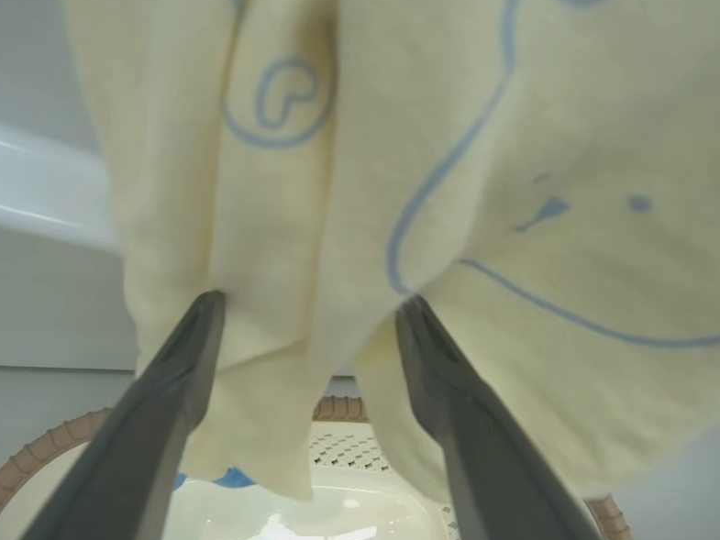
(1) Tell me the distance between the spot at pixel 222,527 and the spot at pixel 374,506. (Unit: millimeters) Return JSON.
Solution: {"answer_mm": 107}
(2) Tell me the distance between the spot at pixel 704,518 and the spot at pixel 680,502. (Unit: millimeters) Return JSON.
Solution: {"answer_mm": 28}
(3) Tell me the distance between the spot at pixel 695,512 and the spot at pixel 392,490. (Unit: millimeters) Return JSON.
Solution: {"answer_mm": 295}
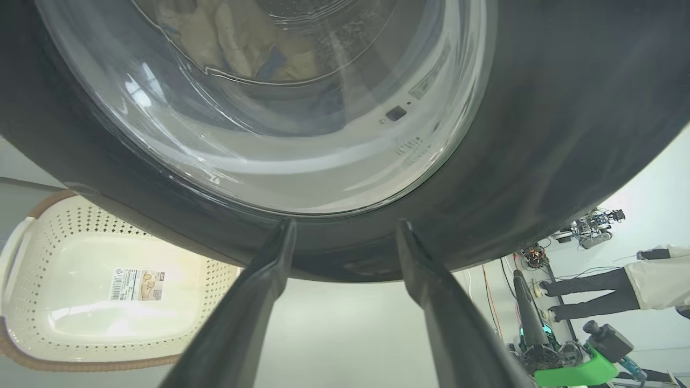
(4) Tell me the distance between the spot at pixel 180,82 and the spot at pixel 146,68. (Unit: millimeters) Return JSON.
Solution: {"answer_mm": 39}
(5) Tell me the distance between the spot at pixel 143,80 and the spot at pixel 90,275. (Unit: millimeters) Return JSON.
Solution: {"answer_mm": 369}
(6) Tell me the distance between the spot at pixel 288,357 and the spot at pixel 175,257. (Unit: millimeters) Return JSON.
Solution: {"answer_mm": 343}
